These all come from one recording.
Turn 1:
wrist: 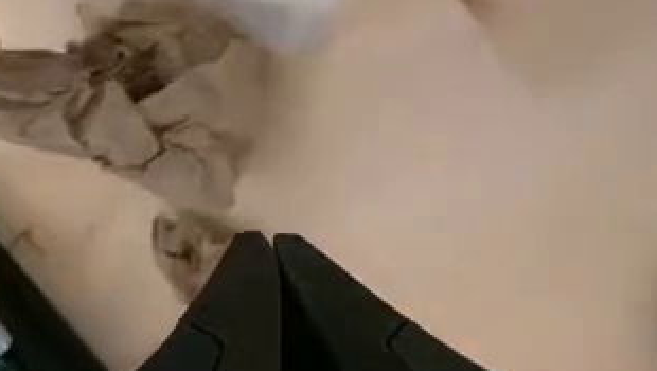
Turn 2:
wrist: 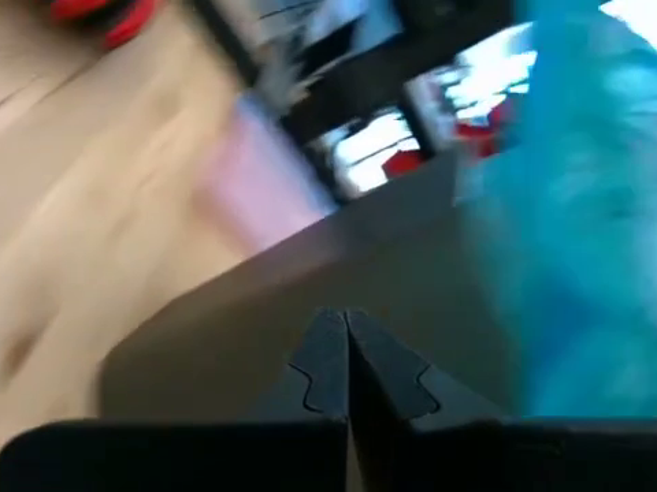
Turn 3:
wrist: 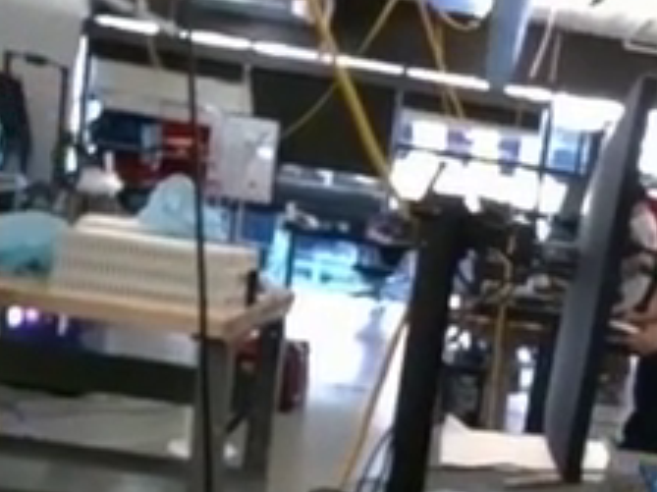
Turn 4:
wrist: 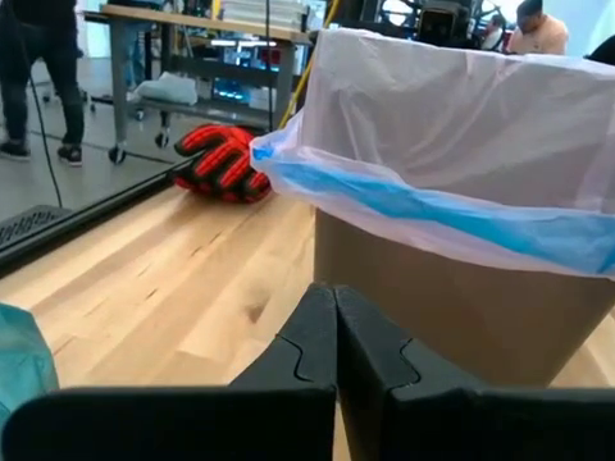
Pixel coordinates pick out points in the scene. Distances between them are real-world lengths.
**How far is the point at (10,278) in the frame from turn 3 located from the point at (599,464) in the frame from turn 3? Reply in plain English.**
Approximately 171.4 centimeters.

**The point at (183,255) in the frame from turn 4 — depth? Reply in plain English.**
That's 44.1 centimeters.

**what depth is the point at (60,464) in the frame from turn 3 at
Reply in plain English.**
Close to 319.7 centimeters.

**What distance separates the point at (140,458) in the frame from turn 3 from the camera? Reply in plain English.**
Depth: 324.8 centimeters.

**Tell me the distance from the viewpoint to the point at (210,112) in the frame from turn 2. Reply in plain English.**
Around 47.9 centimeters.

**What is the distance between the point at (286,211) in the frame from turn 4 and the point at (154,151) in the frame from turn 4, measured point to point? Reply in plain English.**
roughly 296.5 centimeters

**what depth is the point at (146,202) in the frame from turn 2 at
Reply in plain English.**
I'd estimate 34.7 centimeters.

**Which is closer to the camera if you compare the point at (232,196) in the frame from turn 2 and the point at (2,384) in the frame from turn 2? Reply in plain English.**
The point at (2,384) in the frame from turn 2.

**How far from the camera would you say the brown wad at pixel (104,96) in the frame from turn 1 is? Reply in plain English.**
14.3 centimeters.

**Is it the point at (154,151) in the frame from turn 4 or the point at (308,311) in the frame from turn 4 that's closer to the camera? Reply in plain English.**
The point at (308,311) in the frame from turn 4 is closer.

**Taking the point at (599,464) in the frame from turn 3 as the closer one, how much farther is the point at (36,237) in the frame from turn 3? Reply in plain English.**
By about 122.9 centimeters.

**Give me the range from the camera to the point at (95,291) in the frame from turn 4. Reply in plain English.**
Its depth is about 36.9 centimeters.

